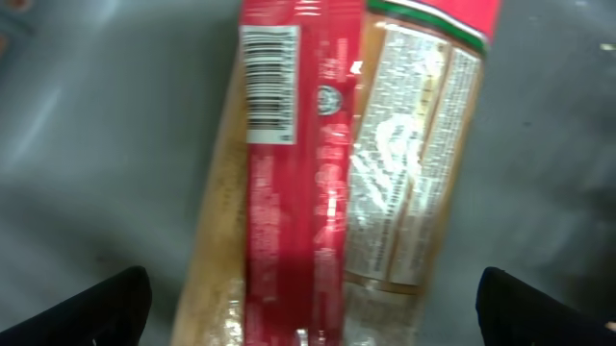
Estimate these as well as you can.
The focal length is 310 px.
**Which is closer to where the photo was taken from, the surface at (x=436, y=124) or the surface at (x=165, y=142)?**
The surface at (x=436, y=124)

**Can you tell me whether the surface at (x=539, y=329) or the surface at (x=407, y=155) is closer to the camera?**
The surface at (x=539, y=329)

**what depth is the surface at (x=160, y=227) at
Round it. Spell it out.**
Twelve centimetres

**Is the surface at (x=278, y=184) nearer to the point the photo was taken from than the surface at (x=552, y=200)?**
Yes

